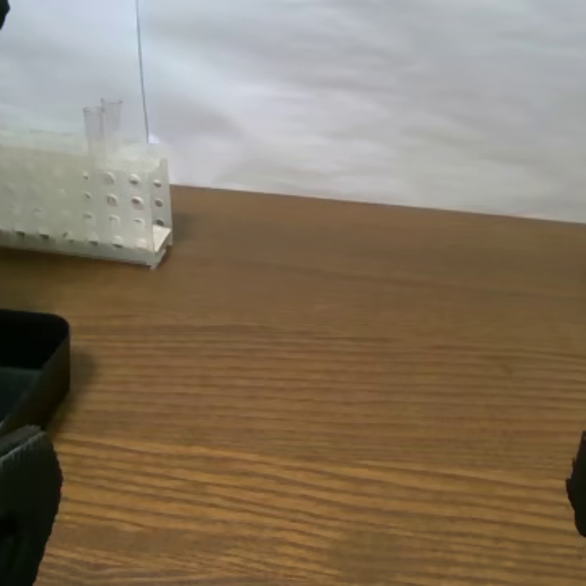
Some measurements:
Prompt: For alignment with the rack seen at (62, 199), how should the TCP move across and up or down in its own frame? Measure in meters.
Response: Left by 0.215 m, down by 0.063 m.

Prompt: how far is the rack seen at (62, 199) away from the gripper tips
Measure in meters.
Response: Approx. 0.416 m.

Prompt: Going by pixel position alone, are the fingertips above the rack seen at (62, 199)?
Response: No.

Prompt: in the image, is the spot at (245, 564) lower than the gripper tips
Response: Yes.

